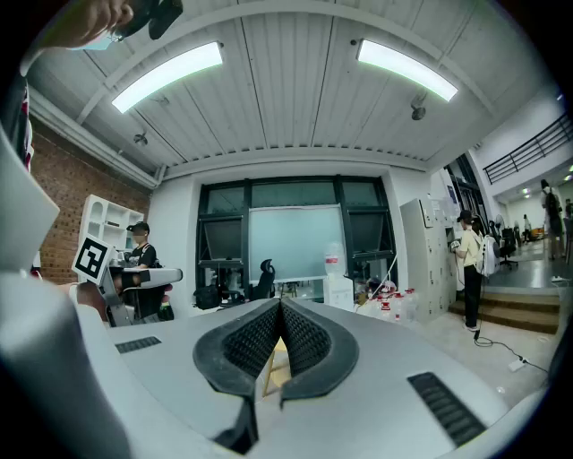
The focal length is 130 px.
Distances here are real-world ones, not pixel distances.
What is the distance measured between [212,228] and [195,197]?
0.629 m

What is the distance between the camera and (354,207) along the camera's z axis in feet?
7.002

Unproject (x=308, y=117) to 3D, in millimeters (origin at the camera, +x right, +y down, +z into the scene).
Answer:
(307, -1446, 1415)

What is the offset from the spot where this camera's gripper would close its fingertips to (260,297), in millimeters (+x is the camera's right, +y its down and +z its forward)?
(-264, 711, 1370)

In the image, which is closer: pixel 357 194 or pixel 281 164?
pixel 281 164

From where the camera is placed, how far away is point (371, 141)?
1706mm

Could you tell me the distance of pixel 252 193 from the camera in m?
2.409

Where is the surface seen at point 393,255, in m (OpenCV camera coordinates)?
(1.917, 0.412, 1.987)

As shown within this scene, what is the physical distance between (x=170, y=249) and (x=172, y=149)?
1.639m

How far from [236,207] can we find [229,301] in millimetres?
1593

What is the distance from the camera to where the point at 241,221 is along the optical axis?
2.215 m

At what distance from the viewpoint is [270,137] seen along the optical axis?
1.746m

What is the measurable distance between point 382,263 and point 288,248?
1.897m

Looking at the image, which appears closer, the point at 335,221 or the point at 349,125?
the point at 349,125

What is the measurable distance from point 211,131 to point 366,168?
249.7cm

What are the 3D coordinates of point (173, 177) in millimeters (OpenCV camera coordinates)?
(-2095, -1012, 2037)

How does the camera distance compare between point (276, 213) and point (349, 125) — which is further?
point (276, 213)

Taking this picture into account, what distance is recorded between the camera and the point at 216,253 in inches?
89.64

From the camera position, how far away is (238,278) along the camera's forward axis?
2195 millimetres

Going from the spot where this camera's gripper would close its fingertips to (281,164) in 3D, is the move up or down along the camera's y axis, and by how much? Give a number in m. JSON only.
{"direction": "up", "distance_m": 1.111}

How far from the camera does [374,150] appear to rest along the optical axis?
1.896 metres

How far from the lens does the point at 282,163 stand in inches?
79.07

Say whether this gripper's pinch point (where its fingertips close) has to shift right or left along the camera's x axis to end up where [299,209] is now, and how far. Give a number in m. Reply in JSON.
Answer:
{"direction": "right", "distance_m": 0.263}

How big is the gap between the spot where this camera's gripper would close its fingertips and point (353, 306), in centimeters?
174.8

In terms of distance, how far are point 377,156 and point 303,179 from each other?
55.03 inches
